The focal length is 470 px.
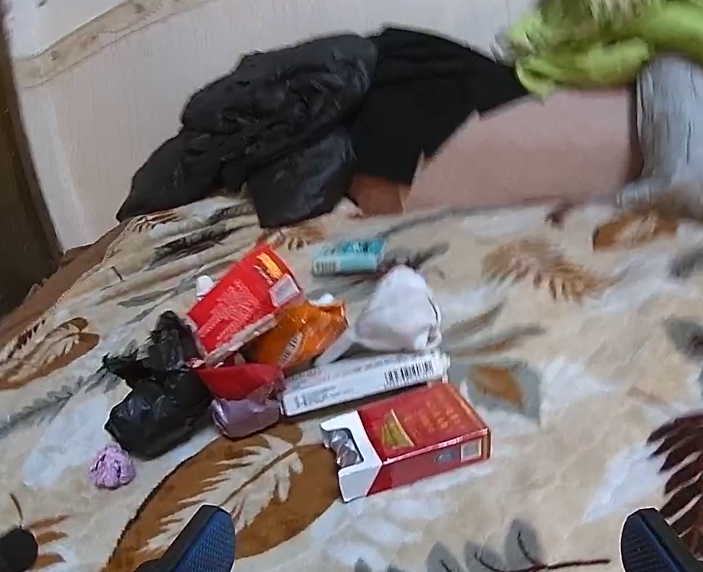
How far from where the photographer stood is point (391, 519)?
21.6cm

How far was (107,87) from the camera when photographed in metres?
1.013

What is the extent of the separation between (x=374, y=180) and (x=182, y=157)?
0.340 meters

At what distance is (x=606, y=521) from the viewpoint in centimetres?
18.5

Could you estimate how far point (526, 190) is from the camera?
69.8 cm

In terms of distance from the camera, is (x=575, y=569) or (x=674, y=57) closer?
(x=575, y=569)

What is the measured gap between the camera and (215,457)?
27.8cm

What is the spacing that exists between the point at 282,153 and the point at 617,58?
55.6cm

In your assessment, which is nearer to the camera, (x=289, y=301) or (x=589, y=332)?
(x=289, y=301)

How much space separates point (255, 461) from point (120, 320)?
25.1 cm

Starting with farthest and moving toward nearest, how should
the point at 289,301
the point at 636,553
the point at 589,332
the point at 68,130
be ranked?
the point at 68,130, the point at 589,332, the point at 289,301, the point at 636,553

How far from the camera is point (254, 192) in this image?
71.7cm

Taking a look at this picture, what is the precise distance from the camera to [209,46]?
0.951 m

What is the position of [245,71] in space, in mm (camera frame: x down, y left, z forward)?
(-370, 189, 739)

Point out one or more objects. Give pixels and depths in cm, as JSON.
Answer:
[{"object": "opened red cigarette pack", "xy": [414, 448], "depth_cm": 23.5}, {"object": "flat white carton", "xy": [360, 381], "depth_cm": 30.1}]

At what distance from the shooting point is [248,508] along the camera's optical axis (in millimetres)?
237

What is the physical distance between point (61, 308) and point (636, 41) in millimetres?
927

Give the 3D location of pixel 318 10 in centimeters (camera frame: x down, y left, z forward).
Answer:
(-59.9, 9.4, 89.5)
